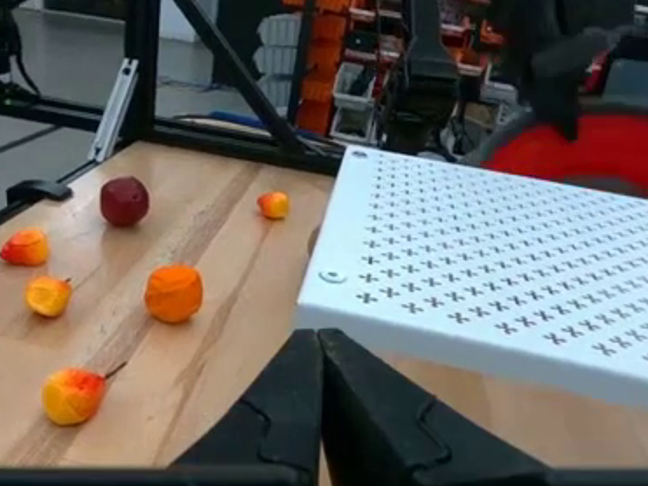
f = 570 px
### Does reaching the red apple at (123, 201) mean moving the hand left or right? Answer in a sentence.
To center on the red apple at (123, 201), the arm must translate left.

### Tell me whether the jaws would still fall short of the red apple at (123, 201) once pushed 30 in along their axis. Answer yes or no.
no

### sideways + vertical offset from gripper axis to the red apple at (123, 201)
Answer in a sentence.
To line the gripper up with the red apple at (123, 201) in its own frame, it should move 5.5 in left and 3.3 in down.

